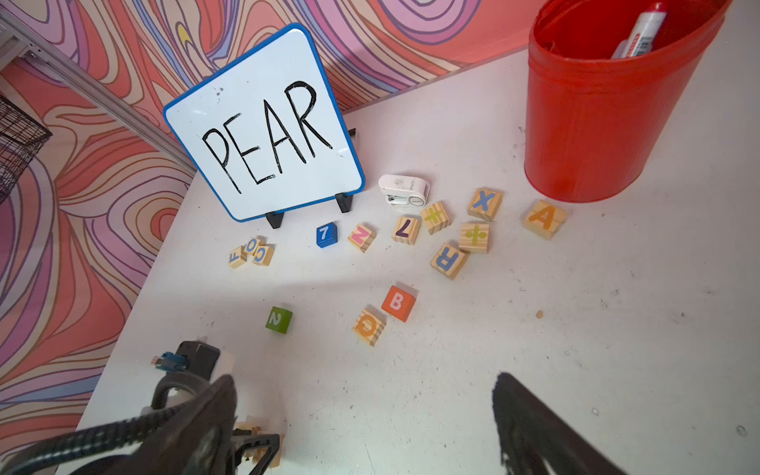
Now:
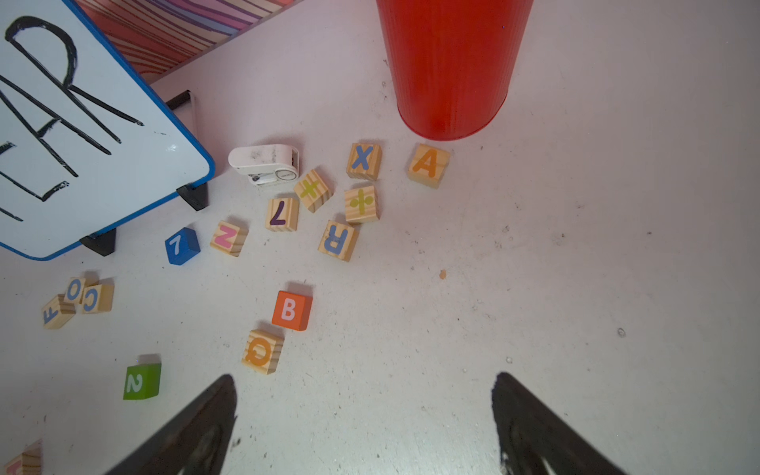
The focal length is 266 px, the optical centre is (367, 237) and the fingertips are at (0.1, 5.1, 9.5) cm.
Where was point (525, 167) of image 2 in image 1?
[648, 241]
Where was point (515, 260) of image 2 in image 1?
[621, 322]
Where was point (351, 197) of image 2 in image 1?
[467, 229]
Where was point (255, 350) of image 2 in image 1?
[364, 324]
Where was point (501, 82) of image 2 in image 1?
[634, 163]
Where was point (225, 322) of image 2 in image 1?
[343, 297]
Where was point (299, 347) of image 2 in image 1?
[396, 334]
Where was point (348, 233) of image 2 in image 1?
[458, 257]
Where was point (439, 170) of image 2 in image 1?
[554, 225]
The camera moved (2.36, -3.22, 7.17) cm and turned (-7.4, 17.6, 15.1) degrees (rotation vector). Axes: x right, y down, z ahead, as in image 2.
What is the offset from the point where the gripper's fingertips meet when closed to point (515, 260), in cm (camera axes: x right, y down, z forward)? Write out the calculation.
Match in image 1: (621, 322)
Lens distortion: small, but non-square pixels can throw off triangulation
Depth by eye: about 22.3 cm
Right of the camera = (x - centre x) * depth / focal length = (515 - 367) * 22.3 / 266 = 12.4 cm
Down from the camera = (y - centre y) * depth / focal length = (260 - 237) * 22.3 / 266 = 1.9 cm
Offset = (right, down, depth) - fingertips = (12.4, 1.9, 22.3) - (0.1, 5.1, 9.5) = (12.3, -3.2, 12.8) cm
If I closed now, would that point be between the fingertips? no
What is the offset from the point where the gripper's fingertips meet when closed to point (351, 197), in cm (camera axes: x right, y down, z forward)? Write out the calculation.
Match in image 1: (467, 229)
Lens distortion: small
Without the rotation = (467, 229) rotated by (7.4, -17.6, -15.1) degrees = (373, 182)
Shift in x = 373 - 351 = 22 px
Pixels from centre = 373 - 367 = 6 px
Depth = (focal length * move right - pixels from centre * move ahead) / shift = (266 * 2.36 - 6 * 7.17) / 22 = (627.76 - 43.02) / 22 = 584.74 / 22 = 26.6 cm
Right of the camera: about -1.6 cm
Down from the camera: about -3.7 cm
Offset = (right, down, depth) - fingertips = (-1.6, -3.7, 26.6) - (0.1, 5.1, 9.5) = (-1.7, -8.8, 17.1) cm
If I closed now, would that point be between the fingertips? no
